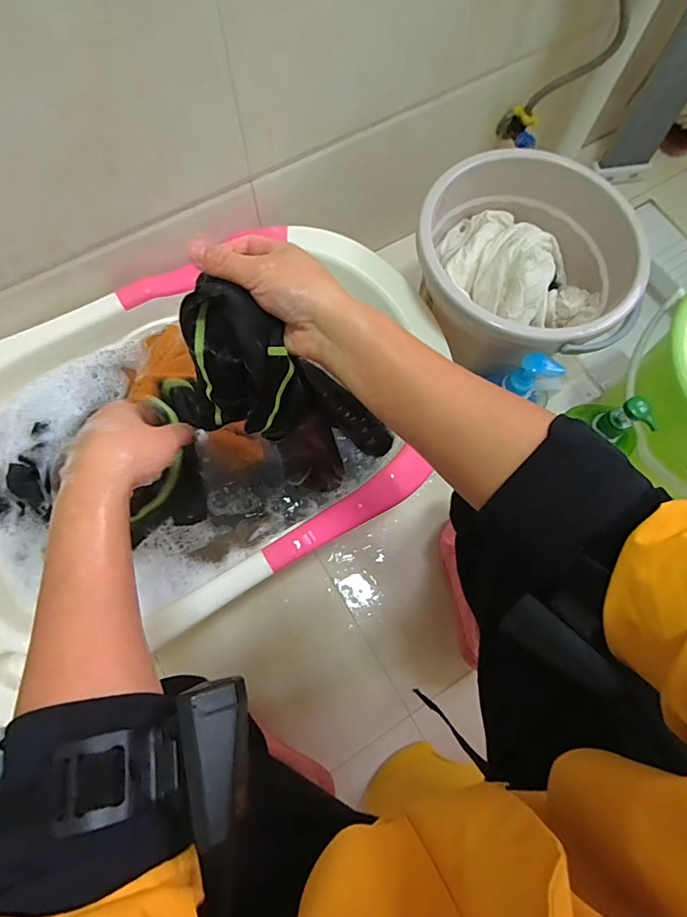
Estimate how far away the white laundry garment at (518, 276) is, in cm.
68.0
